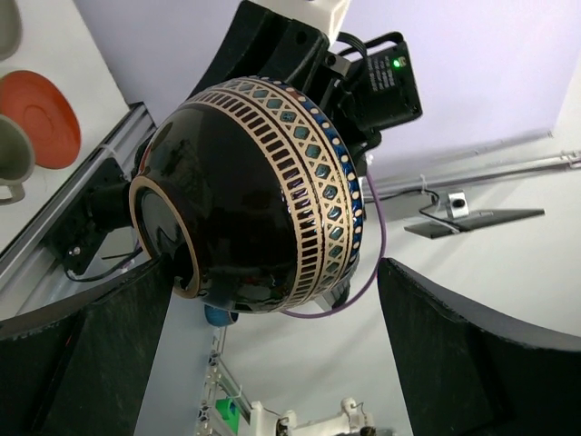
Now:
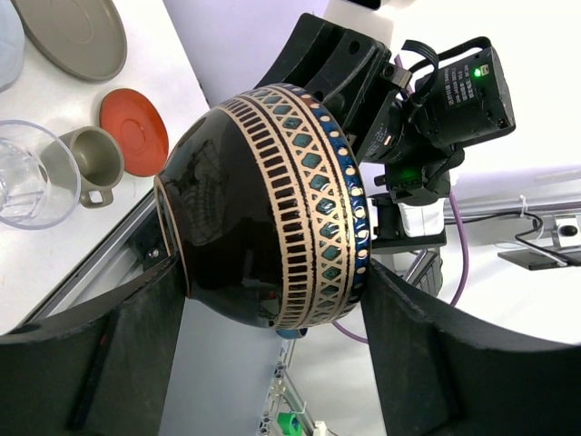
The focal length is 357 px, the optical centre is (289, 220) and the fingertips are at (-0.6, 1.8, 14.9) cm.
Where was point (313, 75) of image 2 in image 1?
[263, 64]
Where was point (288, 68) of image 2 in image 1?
[235, 56]
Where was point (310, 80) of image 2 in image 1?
[260, 69]
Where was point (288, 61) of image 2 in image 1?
[233, 49]
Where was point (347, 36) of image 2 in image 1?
[292, 26]
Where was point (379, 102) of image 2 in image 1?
[322, 89]
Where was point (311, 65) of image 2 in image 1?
[258, 54]
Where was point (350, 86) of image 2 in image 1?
[301, 75]
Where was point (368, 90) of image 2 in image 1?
[313, 78]
